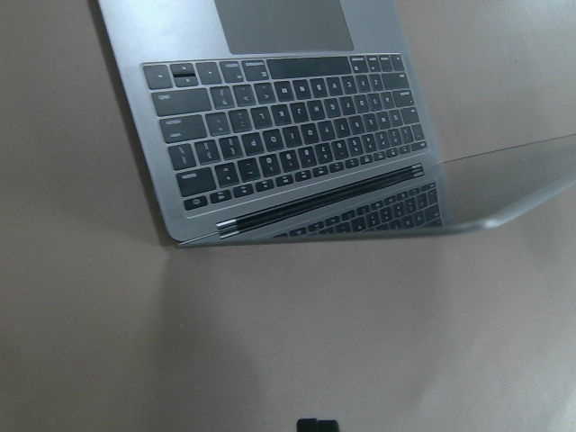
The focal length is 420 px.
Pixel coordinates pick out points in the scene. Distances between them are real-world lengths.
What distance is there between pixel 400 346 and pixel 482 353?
0.131 m

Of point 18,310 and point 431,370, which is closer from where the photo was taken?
point 18,310

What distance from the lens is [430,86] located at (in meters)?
0.470

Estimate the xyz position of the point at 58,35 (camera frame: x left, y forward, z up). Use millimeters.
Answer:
(140, 255, 112)

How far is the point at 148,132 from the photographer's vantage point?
0.269 metres

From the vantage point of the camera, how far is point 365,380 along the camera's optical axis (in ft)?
1.155

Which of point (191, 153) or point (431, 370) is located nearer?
point (191, 153)

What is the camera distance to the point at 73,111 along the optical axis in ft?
0.831

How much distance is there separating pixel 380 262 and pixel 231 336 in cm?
15.9

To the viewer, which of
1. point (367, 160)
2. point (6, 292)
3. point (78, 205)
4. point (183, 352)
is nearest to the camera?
point (6, 292)

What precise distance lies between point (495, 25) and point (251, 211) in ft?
1.629

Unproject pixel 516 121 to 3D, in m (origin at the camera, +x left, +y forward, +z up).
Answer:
(-0.312, 0.572, 0.134)

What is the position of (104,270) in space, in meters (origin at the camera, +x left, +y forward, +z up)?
(0.110, 0.250, -0.031)

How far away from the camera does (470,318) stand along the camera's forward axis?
0.448 meters

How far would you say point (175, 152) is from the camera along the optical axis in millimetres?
277

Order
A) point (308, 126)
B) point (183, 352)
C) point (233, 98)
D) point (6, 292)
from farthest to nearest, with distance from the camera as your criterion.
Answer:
point (308, 126) → point (233, 98) → point (183, 352) → point (6, 292)

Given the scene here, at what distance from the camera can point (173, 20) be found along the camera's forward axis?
0.292 meters

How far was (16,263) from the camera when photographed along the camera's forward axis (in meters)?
0.225

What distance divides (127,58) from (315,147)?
15.4 centimetres

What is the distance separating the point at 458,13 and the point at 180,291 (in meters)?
0.492

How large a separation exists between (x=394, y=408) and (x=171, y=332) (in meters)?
0.216

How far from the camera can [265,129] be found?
0.322m

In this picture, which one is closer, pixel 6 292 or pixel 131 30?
pixel 6 292
